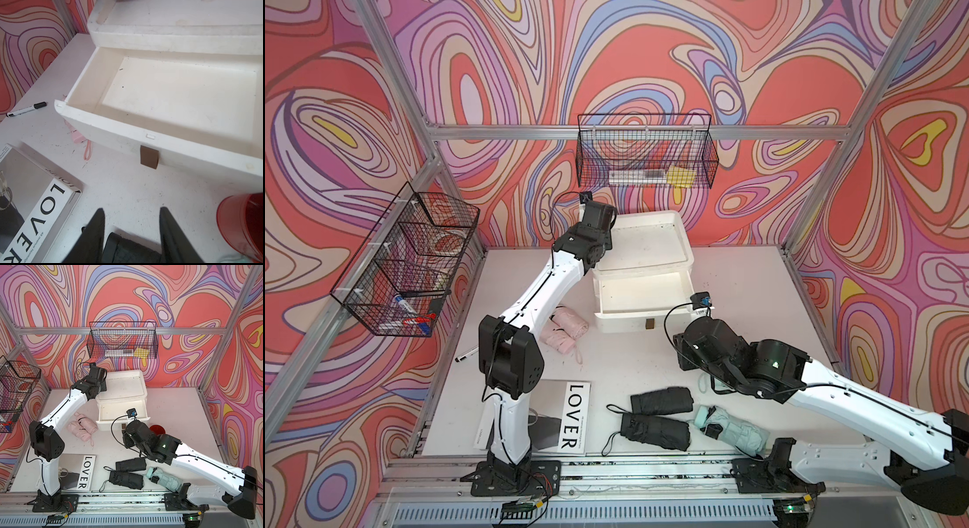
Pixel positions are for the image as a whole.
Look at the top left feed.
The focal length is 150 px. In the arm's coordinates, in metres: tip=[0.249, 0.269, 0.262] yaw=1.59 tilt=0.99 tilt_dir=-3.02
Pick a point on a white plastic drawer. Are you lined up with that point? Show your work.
White plastic drawer: pixel (180, 148)
Where the gripper would land, going straight down: (153, 220)
Offset right in the image ~ 0.040 m
Offset up in the image ~ 0.055 m
Image right, in the arm's axes = (cos(yaw), sin(yaw)) = (cos(1.59), sin(1.59)) = (-0.019, 1.000)
Image up, in the arm's axes = (-sin(yaw), cos(yaw)) = (-1.000, -0.019)
Move = offset right * image right + offset up * image up = 0.040 * (-0.019, 1.000) + 0.055 * (-1.000, -0.019) = (-0.056, 0.039) m
New position = tip + move = (0.249, 0.269) + (-0.056, 0.039) = (0.193, 0.308) m
Length of the move = sqrt((-0.056)**2 + 0.039**2) = 0.068 m
Lined up (within 0.02 m)? 0.068 >= 0.02, so no
